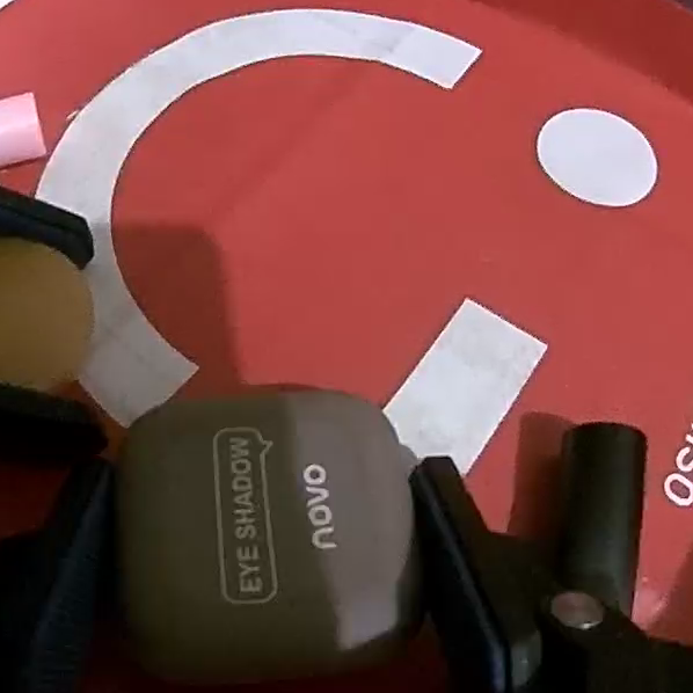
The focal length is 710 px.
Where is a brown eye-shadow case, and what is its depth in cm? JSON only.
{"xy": [267, 534], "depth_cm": 10.2}
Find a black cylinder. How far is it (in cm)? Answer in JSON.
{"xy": [603, 505], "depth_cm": 10.5}
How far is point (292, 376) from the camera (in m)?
0.141
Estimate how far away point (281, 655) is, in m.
0.093
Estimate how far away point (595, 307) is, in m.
0.144
